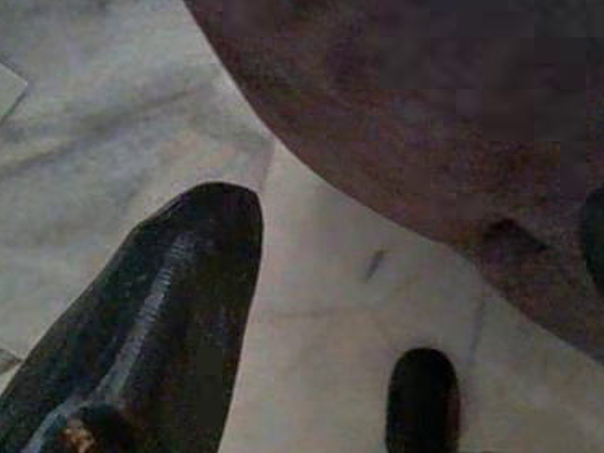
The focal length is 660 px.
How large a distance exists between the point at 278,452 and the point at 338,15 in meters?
0.573

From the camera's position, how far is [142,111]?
0.695 m

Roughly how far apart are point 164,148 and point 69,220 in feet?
0.383

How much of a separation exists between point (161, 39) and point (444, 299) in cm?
40.3

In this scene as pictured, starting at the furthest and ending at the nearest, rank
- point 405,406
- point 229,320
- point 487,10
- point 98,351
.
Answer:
point 405,406, point 487,10, point 229,320, point 98,351

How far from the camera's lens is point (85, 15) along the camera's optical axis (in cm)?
71.2

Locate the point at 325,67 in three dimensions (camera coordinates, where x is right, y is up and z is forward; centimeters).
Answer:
(0.6, 4.0, 15.9)

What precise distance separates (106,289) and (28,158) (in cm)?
67.9

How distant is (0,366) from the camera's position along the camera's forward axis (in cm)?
67.6

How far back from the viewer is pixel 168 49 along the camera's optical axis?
0.701 m

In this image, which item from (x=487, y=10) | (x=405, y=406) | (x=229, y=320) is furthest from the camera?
(x=405, y=406)

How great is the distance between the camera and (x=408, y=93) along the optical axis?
153mm

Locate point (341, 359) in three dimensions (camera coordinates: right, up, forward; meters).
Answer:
(0.041, -0.130, 0.658)

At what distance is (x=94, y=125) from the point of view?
69.6cm

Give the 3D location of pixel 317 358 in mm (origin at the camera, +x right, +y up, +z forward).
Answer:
(17, -128, 660)

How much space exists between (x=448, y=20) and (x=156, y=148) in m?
0.585

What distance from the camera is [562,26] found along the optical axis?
0.128m

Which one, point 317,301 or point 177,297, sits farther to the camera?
point 317,301

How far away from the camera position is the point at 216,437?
0.285 feet

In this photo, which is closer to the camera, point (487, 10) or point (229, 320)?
point (229, 320)

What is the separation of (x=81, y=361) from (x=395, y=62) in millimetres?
105

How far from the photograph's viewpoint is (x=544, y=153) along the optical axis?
0.509ft

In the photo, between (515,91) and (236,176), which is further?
(236,176)
